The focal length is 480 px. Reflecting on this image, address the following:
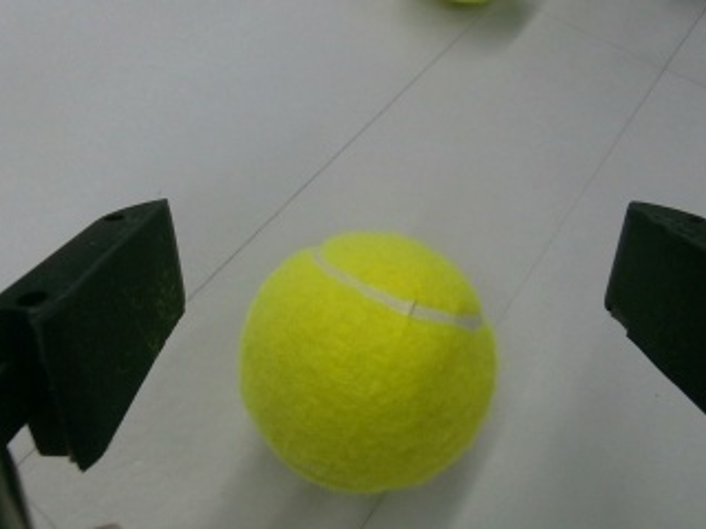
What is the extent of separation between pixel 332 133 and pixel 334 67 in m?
0.043

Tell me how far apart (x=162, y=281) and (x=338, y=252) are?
41mm

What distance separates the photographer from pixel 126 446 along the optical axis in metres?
0.148

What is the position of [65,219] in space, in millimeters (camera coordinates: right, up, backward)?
(-111, 18, -187)

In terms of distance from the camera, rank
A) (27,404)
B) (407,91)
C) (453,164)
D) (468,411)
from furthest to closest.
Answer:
(407,91) > (453,164) > (468,411) > (27,404)

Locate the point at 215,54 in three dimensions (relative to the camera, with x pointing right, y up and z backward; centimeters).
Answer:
(-6.7, 10.3, -23.3)

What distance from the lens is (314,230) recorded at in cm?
18.6

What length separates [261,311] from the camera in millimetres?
114

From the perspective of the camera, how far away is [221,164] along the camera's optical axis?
0.201 meters

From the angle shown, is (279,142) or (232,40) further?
(232,40)

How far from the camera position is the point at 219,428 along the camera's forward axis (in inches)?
5.93

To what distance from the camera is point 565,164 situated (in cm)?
20.5

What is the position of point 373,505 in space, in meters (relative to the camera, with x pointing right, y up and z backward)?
(0.006, -0.071, -0.141)

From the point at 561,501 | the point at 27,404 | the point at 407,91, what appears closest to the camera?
the point at 27,404

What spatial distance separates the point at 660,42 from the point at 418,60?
13.0 cm

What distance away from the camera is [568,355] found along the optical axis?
0.164 metres

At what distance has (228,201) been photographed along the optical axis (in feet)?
0.630

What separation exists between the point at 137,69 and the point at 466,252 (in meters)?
0.175

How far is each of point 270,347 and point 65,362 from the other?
1.87 inches

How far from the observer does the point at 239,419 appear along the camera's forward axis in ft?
0.500

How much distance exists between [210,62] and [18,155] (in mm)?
92

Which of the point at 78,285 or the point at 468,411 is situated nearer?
the point at 78,285

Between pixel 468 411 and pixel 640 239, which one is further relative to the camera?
pixel 468 411
